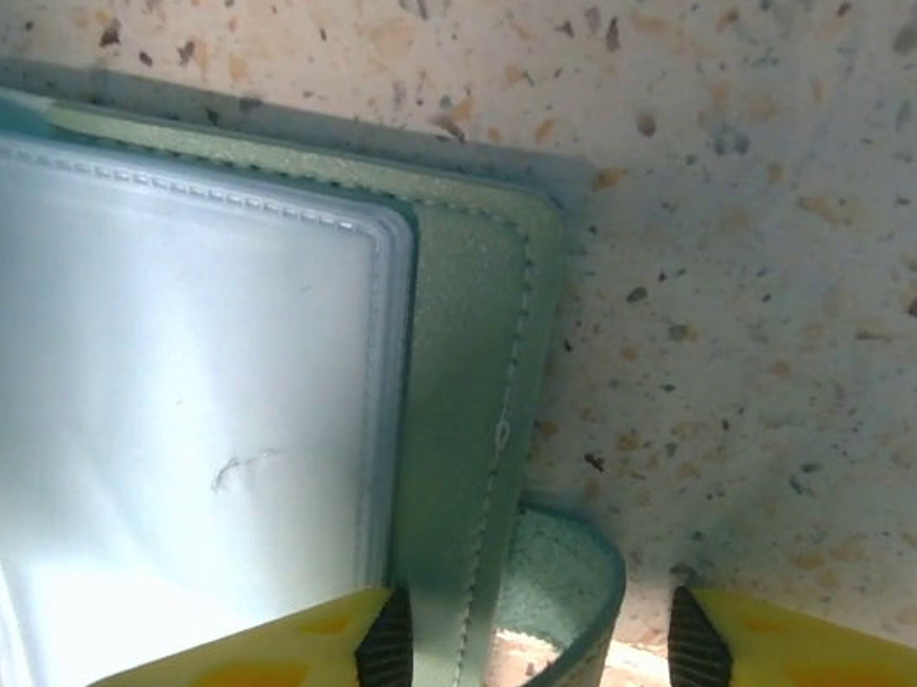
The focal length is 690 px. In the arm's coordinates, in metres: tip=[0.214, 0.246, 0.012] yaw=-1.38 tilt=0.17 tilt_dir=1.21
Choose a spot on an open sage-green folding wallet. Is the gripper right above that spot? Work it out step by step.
Open sage-green folding wallet: pixel (468, 398)
Spot straight below the gripper: (541, 622)
Offset right in the image: about -0.008 m
Offset up in the image: about 0.033 m
Image right, in the arm's axes = (cos(yaw), sin(yaw)) = (cos(-1.38), sin(-1.38)) = (0.190, -0.982)
Image up, in the arm's axes = (-sin(yaw), cos(yaw)) = (0.982, 0.190)
Move = offset right * image right + offset up * image up = -0.008 * (0.190, -0.982) + 0.033 * (0.982, 0.190) = (0.031, 0.014) m
New position = tip + move = (0.214, 0.246) + (0.031, 0.014) = (0.245, 0.260) m
Distance to move = sqrt(0.031^2 + 0.014^2) = 0.034 m
Lined up (within 0.02 m)? 0.034 >= 0.02, so no
